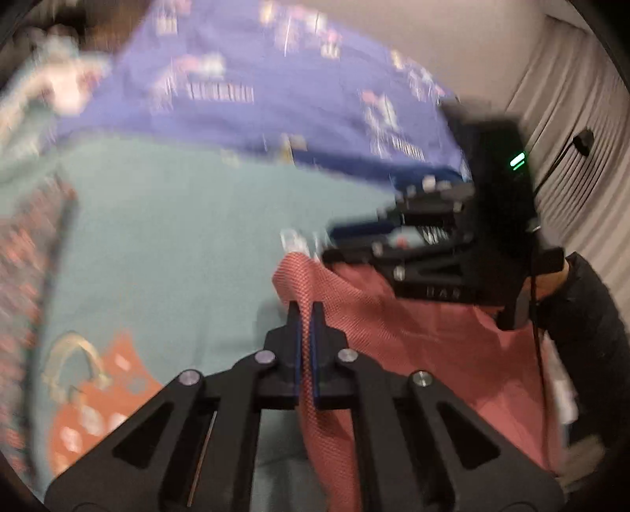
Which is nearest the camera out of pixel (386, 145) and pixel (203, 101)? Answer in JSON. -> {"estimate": "pixel (203, 101)"}
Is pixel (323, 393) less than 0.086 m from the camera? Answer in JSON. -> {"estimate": true}
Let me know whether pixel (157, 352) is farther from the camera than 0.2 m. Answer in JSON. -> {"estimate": false}
